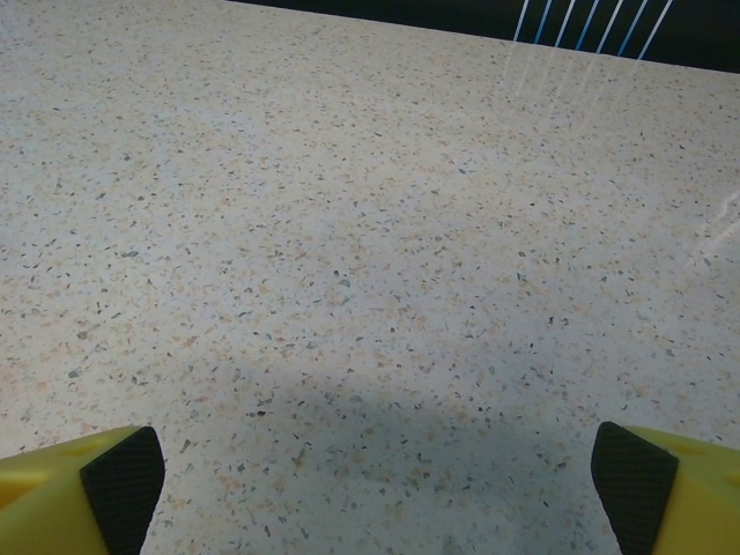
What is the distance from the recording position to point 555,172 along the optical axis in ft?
0.893

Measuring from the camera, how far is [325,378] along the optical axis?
18.0cm

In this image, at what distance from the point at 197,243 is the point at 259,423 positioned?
9.8cm

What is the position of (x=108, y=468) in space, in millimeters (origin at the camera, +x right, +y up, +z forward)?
(-45, -32, 76)

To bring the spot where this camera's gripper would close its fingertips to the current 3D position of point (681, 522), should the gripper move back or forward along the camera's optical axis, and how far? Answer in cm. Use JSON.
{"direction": "back", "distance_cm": 2.5}

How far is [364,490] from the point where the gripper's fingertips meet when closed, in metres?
0.072

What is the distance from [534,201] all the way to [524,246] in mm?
38

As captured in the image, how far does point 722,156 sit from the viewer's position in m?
0.296

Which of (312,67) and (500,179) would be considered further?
(312,67)

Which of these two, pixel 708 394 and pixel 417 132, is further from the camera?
pixel 417 132

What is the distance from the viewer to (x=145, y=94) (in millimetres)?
294

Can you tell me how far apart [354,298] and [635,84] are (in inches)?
11.95

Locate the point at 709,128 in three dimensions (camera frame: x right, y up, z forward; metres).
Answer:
(0.239, 0.108, 0.317)

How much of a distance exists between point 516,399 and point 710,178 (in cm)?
21.6

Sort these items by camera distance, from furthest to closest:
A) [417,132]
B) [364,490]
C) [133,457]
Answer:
[417,132] → [364,490] → [133,457]

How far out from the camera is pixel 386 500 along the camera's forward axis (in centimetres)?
15.4

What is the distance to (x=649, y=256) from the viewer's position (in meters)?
0.235

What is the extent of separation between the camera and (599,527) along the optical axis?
0.501 ft

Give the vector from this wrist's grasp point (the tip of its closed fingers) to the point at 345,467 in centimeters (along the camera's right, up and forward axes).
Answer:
(-1.1, -3.1, 6.6)

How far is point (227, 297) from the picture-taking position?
20.0cm

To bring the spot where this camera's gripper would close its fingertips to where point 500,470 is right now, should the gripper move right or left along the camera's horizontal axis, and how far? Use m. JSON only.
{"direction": "right", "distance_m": 0.045}

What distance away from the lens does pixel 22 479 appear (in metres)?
0.069

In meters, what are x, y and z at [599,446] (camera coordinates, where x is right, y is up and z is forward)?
(0.046, -0.033, 0.090)

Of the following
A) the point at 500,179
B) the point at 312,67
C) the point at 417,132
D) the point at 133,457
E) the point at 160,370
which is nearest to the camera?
the point at 133,457

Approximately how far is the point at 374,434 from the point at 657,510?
10.6cm

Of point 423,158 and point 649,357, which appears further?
point 423,158

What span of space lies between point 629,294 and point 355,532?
0.547 feet
